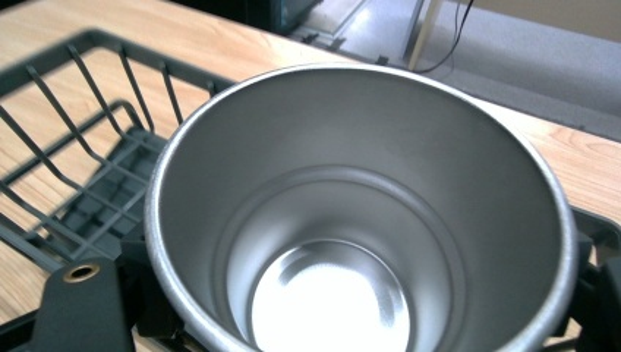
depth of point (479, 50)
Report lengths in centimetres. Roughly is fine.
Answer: 170
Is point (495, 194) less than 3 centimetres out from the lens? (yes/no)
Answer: No
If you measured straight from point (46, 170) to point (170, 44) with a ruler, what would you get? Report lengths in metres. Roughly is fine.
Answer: 0.18
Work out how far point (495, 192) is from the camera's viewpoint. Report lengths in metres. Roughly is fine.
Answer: 0.07
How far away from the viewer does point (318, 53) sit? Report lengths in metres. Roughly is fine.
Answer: 0.35
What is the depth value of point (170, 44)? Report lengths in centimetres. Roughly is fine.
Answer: 34
